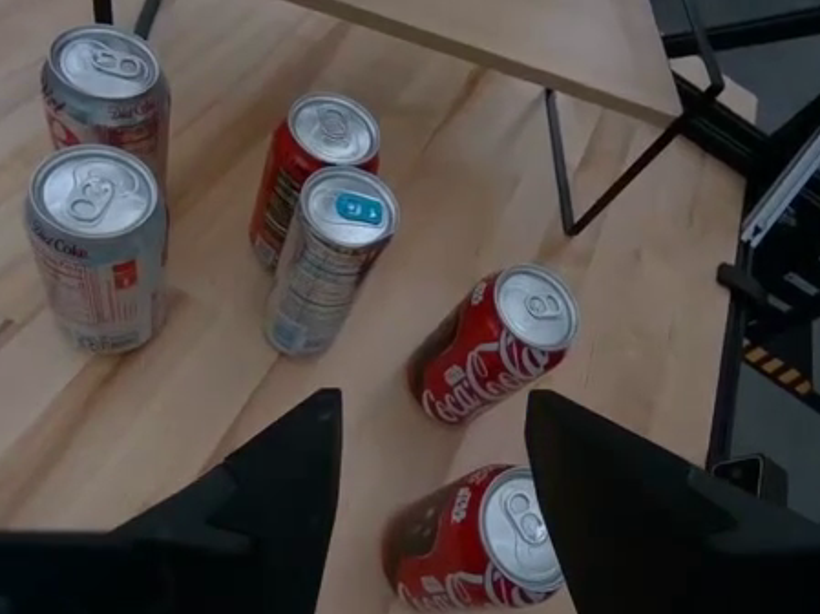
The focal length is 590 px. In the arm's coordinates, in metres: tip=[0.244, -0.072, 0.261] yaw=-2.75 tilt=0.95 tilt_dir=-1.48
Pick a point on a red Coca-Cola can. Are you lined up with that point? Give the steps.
Red Coca-Cola can: at (472, 558)
Going straight down, the gripper lands at: (219, 587)
Gap right in the image ≈ 0.092 m
Gap up in the image ≈ 0.003 m
Image right, in the arm's axes = (cos(yaw), sin(yaw)) = (cos(-2.75), sin(-2.75)) = (-0.924, -0.382)
Image up, in the arm's axes = (-sin(yaw), cos(yaw)) = (0.382, -0.924)
Move = gap right × image right + gap up × image up = 0.092 × (-0.924, -0.382) + 0.003 × (0.382, -0.924) = (-0.084, -0.038) m
Goal = tip + move = (0.244, -0.072) + (-0.084, -0.038) = (0.160, -0.110) m
Length of the move = √((-0.084)² + (-0.038)²) = 0.092 m
Lined up (within 0.02 m)? 0.092 ≥ 0.02, so no
